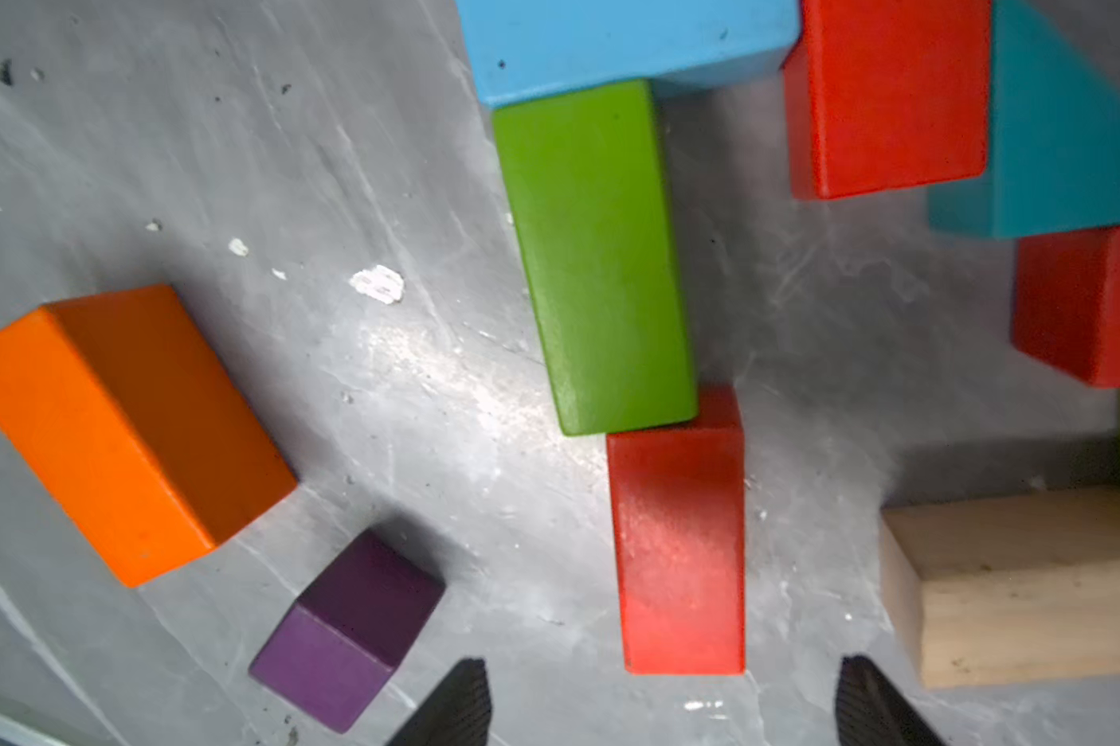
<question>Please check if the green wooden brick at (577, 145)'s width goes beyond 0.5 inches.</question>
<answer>yes</answer>
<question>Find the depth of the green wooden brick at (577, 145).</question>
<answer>about 3.8 inches</answer>
